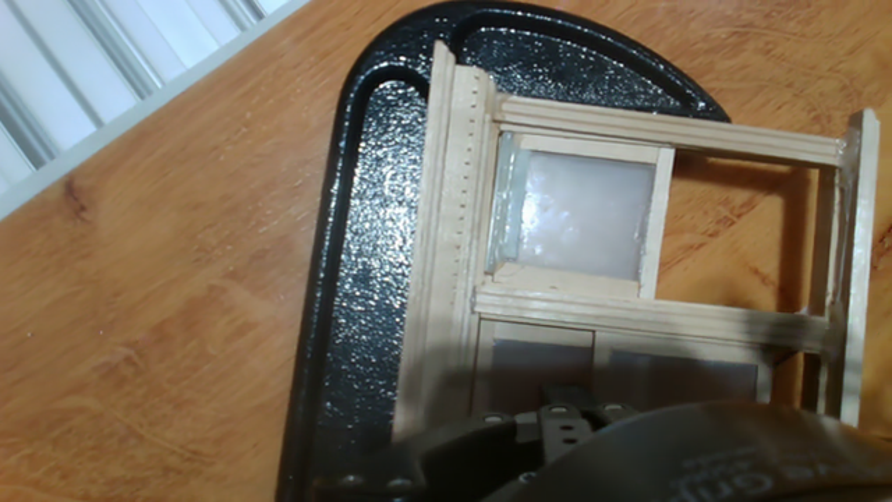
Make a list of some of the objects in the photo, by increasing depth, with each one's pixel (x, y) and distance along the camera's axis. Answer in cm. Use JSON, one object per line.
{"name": "wooden miniature cabinet", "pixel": [540, 223], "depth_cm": 21.4}
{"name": "black tray", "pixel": [346, 373], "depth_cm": 22.0}

